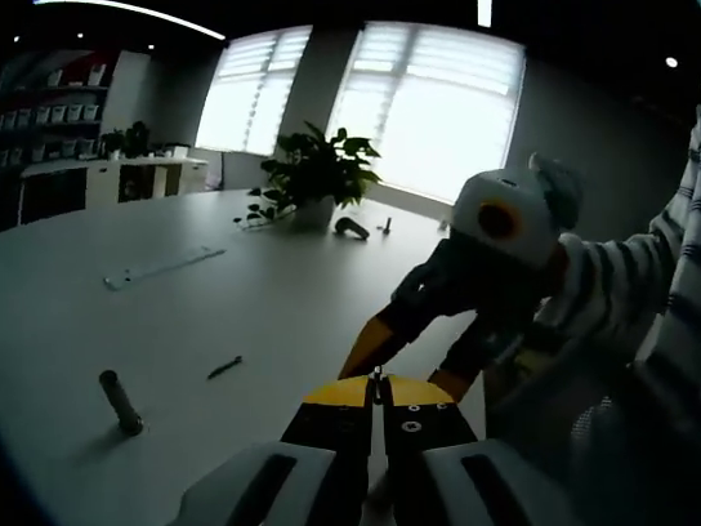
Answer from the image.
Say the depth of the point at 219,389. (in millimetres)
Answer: 248 mm
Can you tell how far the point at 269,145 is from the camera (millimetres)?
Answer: 2974 mm
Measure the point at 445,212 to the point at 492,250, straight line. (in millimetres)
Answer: 2360 mm
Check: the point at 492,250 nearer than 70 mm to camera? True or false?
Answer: false
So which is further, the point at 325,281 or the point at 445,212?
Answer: the point at 445,212
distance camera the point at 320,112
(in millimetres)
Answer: 2550 mm
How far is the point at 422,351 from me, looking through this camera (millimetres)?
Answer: 401 mm
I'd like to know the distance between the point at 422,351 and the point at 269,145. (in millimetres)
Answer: 3192 mm
